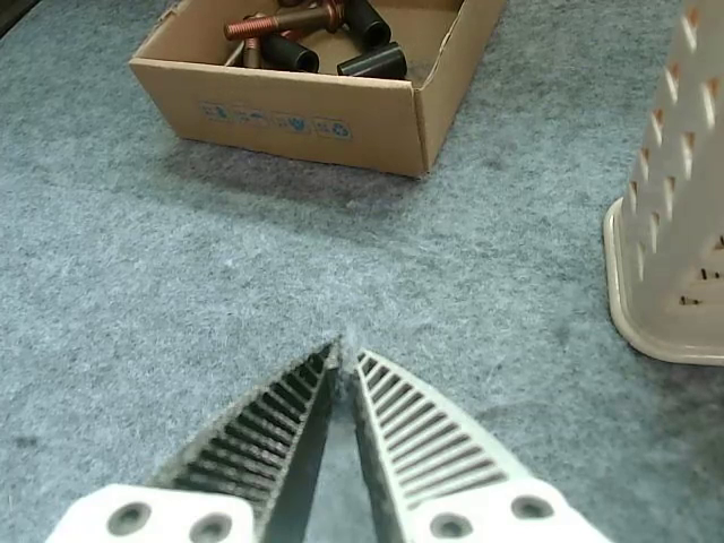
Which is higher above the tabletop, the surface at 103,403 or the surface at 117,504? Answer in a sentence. The surface at 117,504 is higher.
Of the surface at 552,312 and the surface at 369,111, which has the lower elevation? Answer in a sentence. The surface at 552,312 is lower.
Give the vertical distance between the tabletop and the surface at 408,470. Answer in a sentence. It's 8.4cm up.
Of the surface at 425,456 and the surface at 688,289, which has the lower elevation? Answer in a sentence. It's the surface at 688,289.
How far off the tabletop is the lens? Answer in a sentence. It's 17.8cm up.
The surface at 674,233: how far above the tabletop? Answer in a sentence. Its height is 5.4cm.
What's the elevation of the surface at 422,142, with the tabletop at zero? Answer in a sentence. Its height is 2.3cm.
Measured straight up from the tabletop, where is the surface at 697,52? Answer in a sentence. Its height is 9.1cm.
